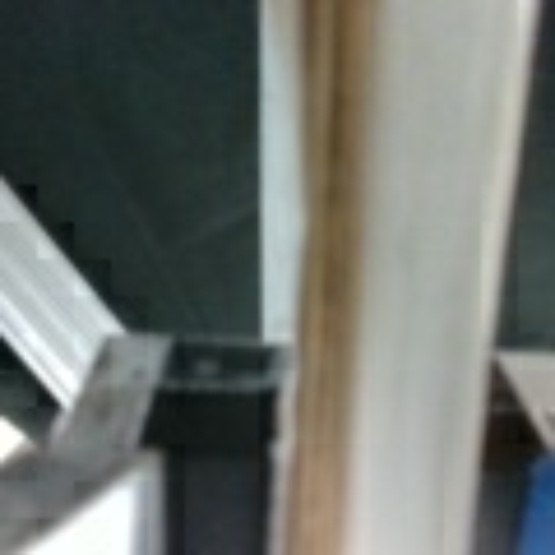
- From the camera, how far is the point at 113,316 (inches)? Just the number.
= 17.3
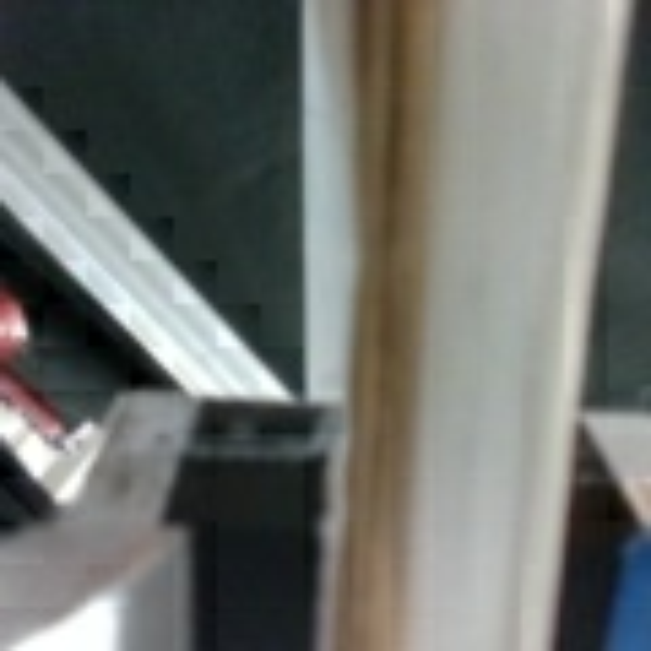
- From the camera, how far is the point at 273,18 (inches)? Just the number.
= 24.9
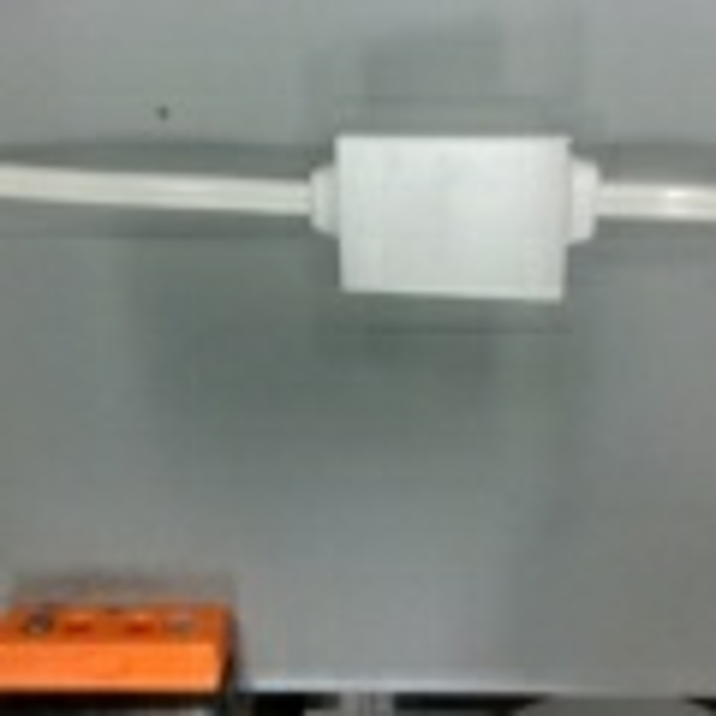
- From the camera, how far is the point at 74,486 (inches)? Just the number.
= 8.7
